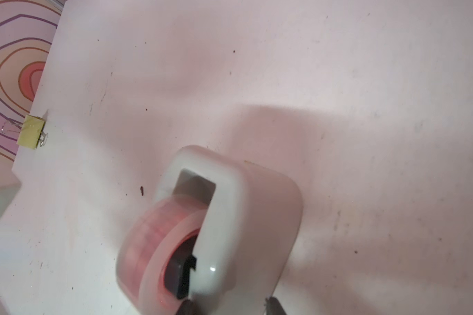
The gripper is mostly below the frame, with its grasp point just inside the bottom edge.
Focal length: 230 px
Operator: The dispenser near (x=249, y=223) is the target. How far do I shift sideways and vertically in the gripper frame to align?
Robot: Move the gripper 0.5 cm to the right and 3.4 cm up.
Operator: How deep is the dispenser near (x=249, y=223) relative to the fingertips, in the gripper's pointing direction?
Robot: I'd say 1.0 cm.
